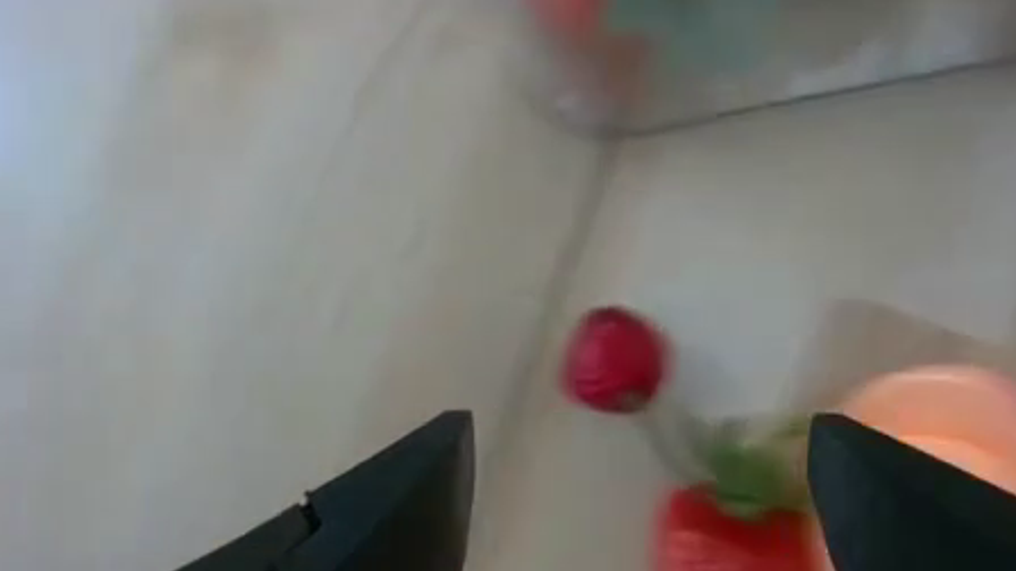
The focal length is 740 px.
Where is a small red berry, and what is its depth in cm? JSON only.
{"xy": [613, 361], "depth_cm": 14.4}
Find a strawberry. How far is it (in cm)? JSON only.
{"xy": [720, 565], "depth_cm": 13.8}
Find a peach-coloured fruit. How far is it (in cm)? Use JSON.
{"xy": [960, 445], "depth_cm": 13.1}
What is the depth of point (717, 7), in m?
0.16
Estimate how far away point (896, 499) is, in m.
0.08
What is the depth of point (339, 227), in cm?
16.7
